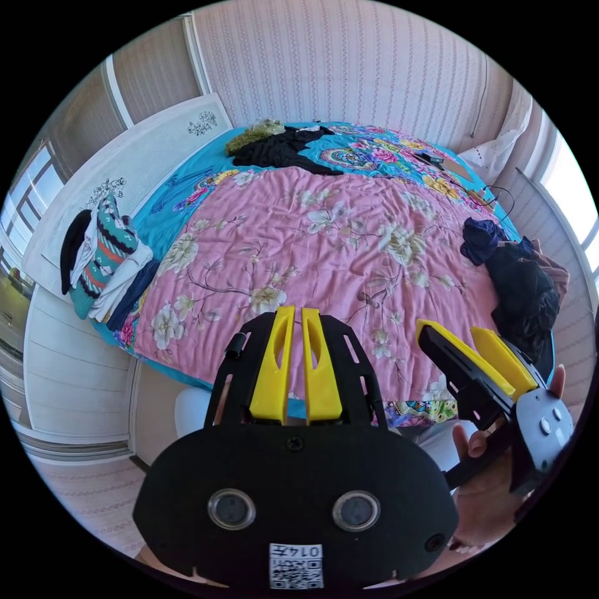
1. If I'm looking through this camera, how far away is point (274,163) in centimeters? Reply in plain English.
Close to 72.2 cm.
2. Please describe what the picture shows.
The picture is a fisheye view of a bedroom in which black and yellow grippers are held before a bed with floral bedding and several heaps of clothing.
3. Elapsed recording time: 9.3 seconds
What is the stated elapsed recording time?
The stated elapsed recording time is 9.3 seconds.
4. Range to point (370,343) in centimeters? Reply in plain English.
It's roughly 37.8 cm from the lens.
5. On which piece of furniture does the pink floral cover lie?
The pink floral cover lies on the bed.
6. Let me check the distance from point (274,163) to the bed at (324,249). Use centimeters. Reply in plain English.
65.0 cm or so.
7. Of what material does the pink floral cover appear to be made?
Woven fabric
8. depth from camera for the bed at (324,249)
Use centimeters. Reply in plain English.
Depth: 48.0 cm.
